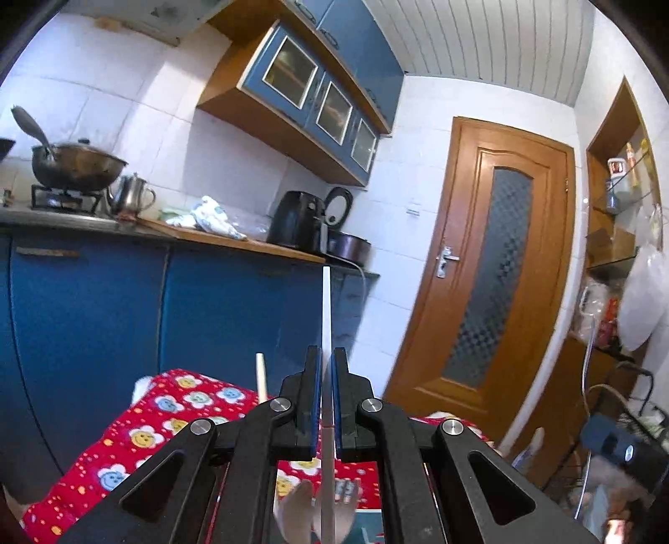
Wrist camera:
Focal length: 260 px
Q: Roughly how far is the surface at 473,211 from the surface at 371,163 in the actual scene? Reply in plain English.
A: The vector from the surface at 473,211 to the surface at 371,163 has a length of 0.72 metres.
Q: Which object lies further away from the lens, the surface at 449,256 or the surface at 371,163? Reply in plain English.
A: Comparing the surface at 371,163 and the surface at 449,256, the more distant object is the surface at 371,163.
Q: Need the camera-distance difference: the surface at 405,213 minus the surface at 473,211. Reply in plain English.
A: Measured from the camera, the surface at 405,213 sits behind the surface at 473,211 by 0.21 metres.
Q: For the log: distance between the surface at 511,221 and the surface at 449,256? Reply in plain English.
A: The vector from the surface at 511,221 to the surface at 449,256 has a length of 0.43 metres.
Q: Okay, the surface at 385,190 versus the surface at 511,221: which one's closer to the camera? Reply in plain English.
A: For the surface at 385,190 versus the surface at 511,221, closer to the camera is the surface at 511,221.
